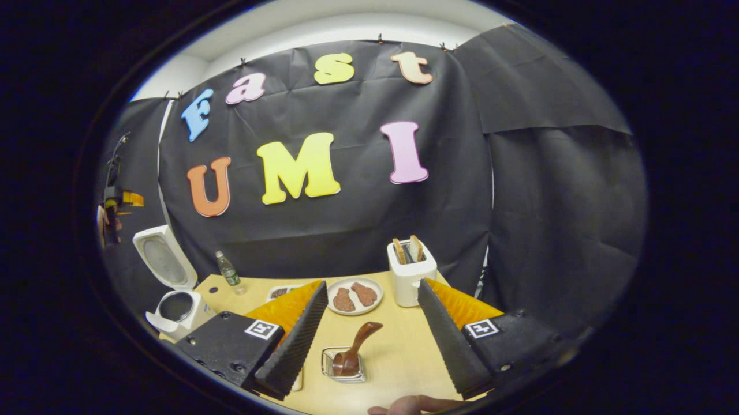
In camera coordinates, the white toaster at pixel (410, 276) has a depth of 0.453 metres.
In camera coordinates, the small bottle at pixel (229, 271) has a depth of 0.529 metres.
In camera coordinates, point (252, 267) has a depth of 0.755 metres.
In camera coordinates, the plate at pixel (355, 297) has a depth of 0.559 metres.
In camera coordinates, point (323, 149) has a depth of 0.745 metres.
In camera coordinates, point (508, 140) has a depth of 0.644 metres.
